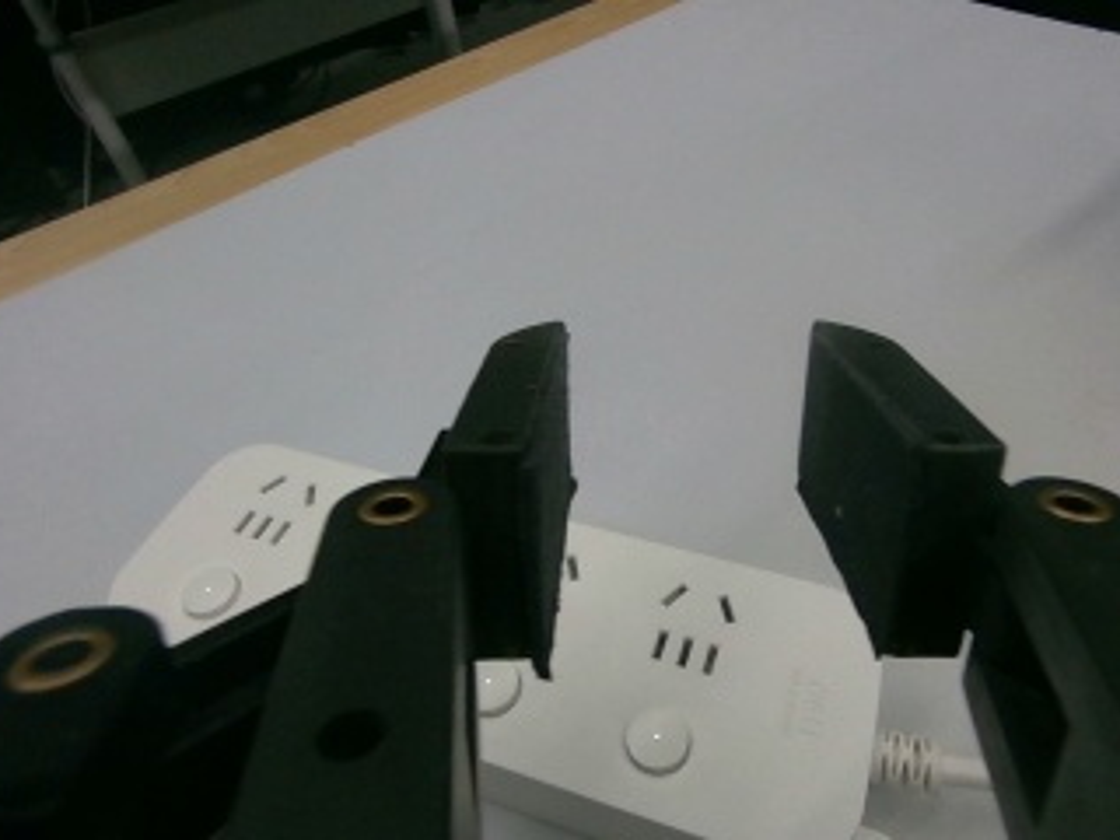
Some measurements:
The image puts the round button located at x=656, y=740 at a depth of 7 inches.
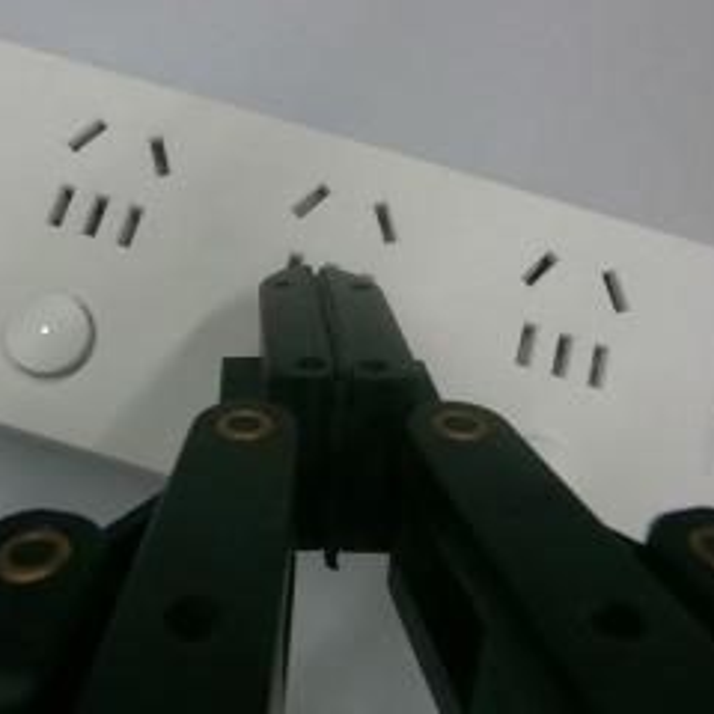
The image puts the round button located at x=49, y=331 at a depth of 4 inches.
